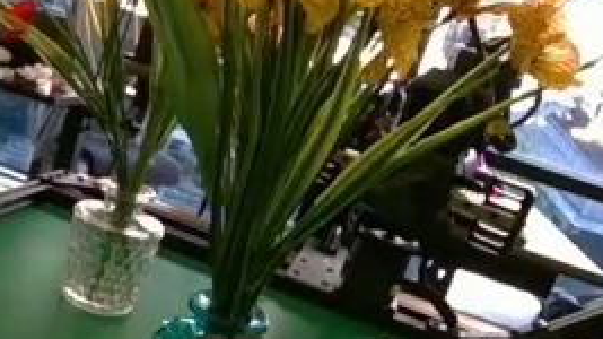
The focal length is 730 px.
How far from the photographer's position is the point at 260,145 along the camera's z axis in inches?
10.10

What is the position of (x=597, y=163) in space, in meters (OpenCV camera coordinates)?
(1.307, -0.012, 3.615)

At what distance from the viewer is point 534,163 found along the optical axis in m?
3.644

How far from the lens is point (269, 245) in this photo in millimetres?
268

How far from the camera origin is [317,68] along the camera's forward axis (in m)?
0.251

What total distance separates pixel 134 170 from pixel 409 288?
0.368 m

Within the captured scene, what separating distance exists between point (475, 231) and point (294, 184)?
36.7cm

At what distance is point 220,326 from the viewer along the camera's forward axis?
27.7cm

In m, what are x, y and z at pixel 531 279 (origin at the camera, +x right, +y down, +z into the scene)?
(0.316, 0.157, 1.091)

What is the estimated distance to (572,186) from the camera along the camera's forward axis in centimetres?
364.0

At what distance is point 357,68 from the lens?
0.850 ft

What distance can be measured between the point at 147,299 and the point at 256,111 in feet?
1.352

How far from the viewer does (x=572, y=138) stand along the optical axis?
11.861 ft

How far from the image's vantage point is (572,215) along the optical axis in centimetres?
365.4

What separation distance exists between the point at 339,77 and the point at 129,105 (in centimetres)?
31.5

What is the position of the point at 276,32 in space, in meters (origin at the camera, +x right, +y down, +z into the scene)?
(-0.010, -0.045, 0.251)
